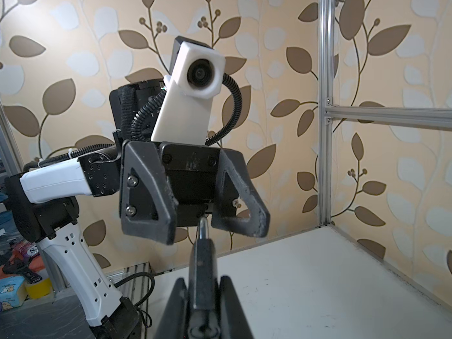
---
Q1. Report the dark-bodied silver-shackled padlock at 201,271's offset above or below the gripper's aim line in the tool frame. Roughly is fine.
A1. 12 mm up

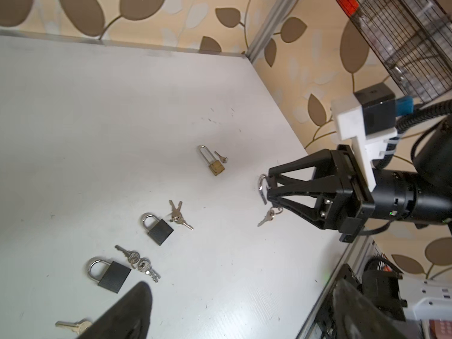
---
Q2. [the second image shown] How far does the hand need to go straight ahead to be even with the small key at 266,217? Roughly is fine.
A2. 321 mm

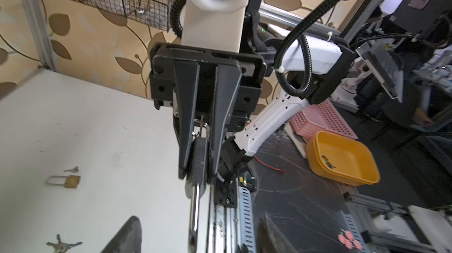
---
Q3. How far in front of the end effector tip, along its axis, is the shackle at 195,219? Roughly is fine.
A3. 6 mm

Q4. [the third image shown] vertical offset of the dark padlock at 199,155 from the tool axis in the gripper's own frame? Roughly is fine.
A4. 19 mm up

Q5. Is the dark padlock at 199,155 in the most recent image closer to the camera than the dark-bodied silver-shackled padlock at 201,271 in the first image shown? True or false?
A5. false

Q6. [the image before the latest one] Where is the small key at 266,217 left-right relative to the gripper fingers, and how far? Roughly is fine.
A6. 58 mm to the right

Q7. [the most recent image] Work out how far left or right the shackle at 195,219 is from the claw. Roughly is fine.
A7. 2 mm to the left

